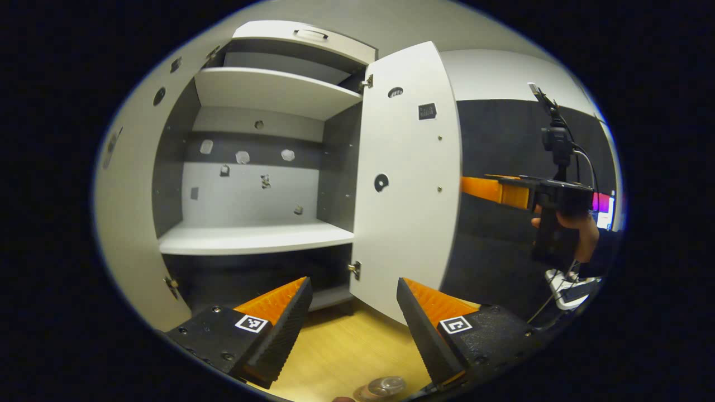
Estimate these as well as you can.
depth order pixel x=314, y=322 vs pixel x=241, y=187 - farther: Pixel x=241, y=187.
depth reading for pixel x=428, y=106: 25.2 cm.
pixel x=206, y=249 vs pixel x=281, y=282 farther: Pixel x=281, y=282.
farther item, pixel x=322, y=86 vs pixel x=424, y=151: Pixel x=322, y=86.
